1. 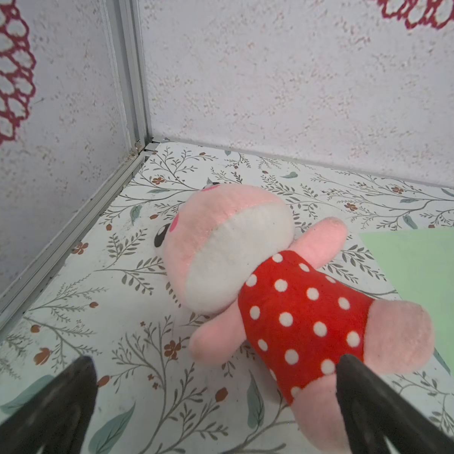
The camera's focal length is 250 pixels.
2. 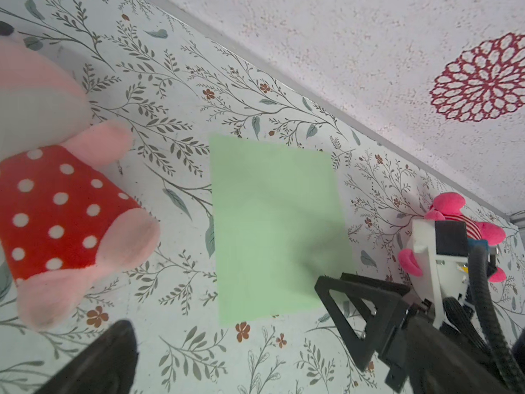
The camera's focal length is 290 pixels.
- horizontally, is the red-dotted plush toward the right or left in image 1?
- Right.
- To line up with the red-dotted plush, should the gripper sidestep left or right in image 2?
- Left.
